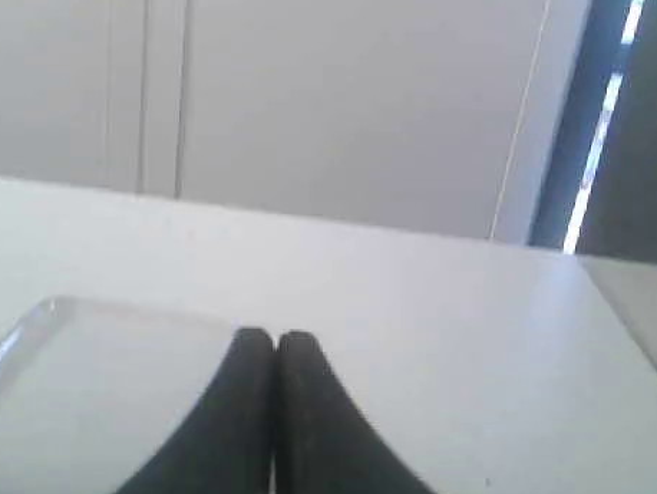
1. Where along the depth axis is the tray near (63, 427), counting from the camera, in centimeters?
41 centimeters
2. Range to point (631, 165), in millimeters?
952 millimeters
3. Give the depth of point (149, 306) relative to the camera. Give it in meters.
0.53 meters
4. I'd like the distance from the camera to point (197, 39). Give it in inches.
34 inches
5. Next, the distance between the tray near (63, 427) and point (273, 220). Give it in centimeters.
34 centimeters
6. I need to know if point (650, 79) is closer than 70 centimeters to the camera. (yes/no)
no
